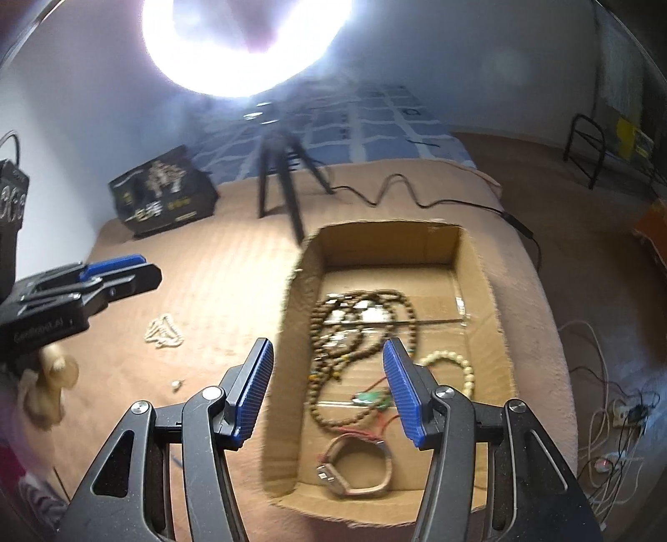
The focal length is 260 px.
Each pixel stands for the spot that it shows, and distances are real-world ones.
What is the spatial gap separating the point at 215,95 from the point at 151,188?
27.0 cm

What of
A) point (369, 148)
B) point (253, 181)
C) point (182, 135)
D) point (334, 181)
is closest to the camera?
point (334, 181)

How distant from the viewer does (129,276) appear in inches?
4.94

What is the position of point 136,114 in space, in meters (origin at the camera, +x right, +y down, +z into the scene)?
(-0.698, -0.593, 0.590)

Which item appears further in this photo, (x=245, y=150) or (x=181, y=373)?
(x=245, y=150)

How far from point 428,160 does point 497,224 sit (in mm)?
218

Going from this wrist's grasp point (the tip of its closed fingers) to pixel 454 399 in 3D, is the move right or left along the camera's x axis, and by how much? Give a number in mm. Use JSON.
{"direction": "right", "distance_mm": 40}

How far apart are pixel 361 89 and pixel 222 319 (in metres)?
1.289

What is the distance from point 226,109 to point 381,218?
3.122 feet

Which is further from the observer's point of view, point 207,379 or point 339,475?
point 207,379

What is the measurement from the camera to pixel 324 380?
227 mm

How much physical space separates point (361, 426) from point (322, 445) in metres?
0.038

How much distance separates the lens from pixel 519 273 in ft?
0.878

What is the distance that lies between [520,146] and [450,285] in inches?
63.64

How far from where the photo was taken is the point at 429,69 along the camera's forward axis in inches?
40.75

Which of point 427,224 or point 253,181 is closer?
point 427,224

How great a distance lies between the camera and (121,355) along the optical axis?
285 millimetres

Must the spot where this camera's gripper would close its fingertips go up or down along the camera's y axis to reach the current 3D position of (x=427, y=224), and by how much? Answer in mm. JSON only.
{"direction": "up", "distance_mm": 92}

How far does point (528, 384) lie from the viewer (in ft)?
0.606

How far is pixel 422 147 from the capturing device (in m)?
0.517

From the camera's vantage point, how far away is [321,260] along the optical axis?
0.960 ft

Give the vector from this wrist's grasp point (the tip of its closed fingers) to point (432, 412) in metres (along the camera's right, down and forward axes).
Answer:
(0.033, 0.007, -0.059)

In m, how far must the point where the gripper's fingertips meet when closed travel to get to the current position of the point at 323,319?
0.132

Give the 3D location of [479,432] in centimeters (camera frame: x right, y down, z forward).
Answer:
(4.9, 5.0, 6.1)

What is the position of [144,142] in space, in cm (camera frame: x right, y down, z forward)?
(-68.0, -49.9, 67.1)

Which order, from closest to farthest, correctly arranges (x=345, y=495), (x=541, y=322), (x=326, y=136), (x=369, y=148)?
(x=345, y=495) < (x=541, y=322) < (x=369, y=148) < (x=326, y=136)

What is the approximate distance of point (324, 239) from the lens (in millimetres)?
279
